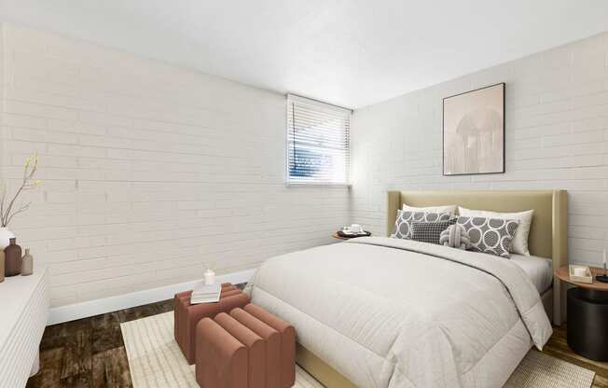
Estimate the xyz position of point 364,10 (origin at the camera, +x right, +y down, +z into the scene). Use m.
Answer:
(0.45, -1.38, 2.13)

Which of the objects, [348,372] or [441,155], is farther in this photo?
[441,155]

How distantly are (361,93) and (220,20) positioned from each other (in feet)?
7.24

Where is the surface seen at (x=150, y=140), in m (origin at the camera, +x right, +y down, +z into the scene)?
(-1.58, -0.55, 2.92)

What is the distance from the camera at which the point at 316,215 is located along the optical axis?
4309 millimetres

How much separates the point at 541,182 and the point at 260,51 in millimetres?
3006

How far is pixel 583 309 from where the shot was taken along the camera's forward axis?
6.49 ft

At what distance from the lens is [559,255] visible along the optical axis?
246 centimetres

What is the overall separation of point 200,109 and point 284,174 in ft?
4.48

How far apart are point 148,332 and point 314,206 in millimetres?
2612

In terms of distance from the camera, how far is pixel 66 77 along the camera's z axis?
2.51 meters

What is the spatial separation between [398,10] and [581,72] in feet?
5.99

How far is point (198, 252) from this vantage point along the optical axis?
324cm

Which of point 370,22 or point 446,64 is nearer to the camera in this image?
point 370,22

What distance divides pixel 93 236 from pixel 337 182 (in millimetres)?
3210

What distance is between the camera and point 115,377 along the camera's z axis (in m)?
1.76

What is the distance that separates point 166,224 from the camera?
3.02m

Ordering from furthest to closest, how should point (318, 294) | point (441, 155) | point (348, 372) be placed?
point (441, 155) > point (318, 294) > point (348, 372)

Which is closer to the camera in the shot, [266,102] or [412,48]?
[412,48]

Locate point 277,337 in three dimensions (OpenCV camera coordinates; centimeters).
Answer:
(-14, 77, 153)

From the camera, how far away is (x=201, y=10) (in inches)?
84.4

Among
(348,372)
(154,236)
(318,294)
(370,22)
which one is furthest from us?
(154,236)

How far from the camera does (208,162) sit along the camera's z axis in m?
3.31
